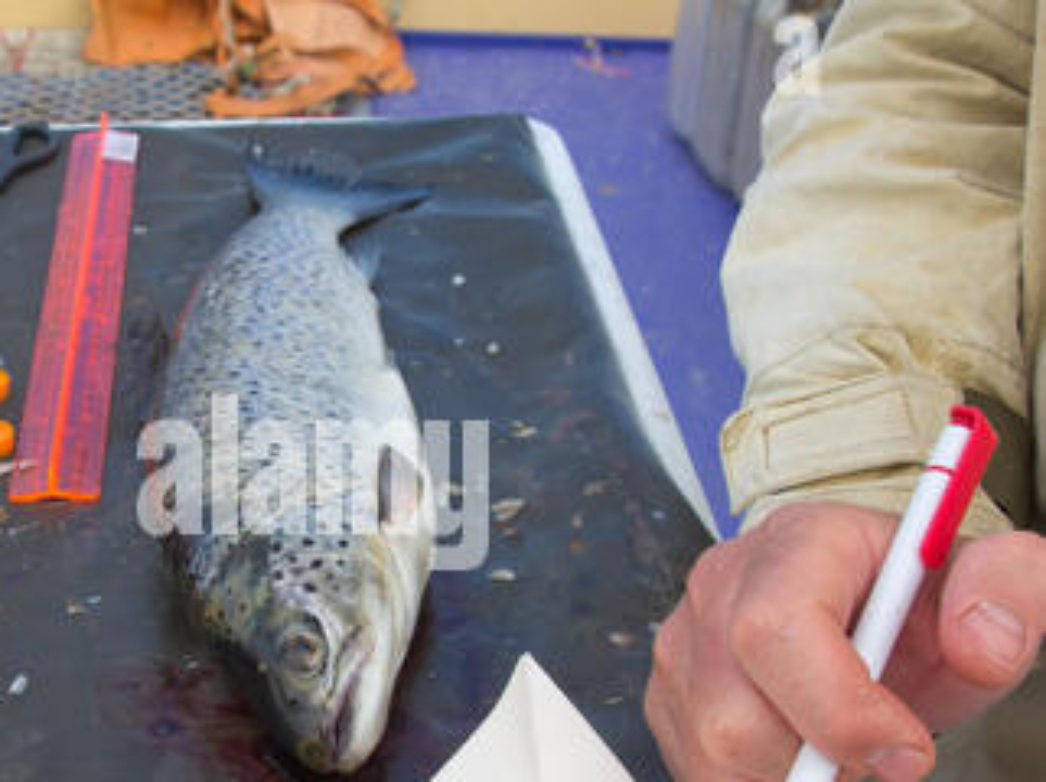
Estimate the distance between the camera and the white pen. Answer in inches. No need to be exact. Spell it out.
Twenty inches

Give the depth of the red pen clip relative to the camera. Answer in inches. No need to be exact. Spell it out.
Twenty inches

